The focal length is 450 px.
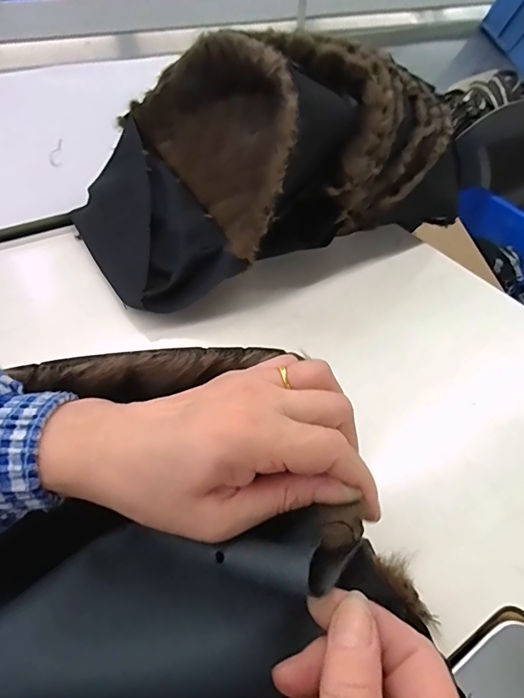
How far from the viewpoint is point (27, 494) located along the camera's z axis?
197mm

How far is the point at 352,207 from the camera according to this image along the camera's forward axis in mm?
426

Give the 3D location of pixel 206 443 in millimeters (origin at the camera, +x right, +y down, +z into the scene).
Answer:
(-23, 39, 184)

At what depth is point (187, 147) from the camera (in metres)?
0.539

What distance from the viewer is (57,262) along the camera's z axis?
0.490 m

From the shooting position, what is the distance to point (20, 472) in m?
0.193

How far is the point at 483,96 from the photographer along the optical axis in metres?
0.924

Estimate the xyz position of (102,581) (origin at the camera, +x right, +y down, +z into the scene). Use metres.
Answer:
(-0.075, 0.110, 0.211)

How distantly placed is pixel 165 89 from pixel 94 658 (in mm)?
616

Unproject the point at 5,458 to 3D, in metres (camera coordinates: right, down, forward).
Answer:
(-0.111, 0.048, 0.195)

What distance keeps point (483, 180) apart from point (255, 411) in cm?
113.6

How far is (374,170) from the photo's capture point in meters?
0.416

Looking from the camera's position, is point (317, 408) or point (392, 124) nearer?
point (317, 408)

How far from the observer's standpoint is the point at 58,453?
0.653ft

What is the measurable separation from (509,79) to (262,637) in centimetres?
111.0

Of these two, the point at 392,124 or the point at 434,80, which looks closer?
the point at 392,124

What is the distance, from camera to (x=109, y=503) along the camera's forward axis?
0.655 feet

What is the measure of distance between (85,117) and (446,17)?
3.014 ft

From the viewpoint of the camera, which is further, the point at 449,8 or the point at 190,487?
the point at 449,8

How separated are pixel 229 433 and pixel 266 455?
18mm

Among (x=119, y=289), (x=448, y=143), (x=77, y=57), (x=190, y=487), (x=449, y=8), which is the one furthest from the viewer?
(x=449, y=8)

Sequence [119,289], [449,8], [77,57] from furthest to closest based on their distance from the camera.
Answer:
[449,8] > [77,57] > [119,289]

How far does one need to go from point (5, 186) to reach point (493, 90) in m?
0.983
